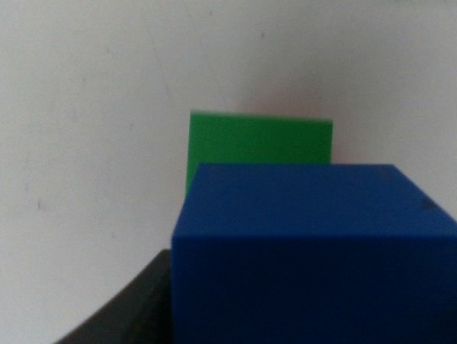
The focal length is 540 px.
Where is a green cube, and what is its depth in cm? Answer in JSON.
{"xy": [233, 139], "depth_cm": 20.0}
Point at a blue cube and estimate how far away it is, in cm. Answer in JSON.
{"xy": [321, 254], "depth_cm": 9.7}
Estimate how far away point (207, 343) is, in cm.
9.7
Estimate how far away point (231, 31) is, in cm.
28.3
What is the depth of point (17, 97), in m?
0.279
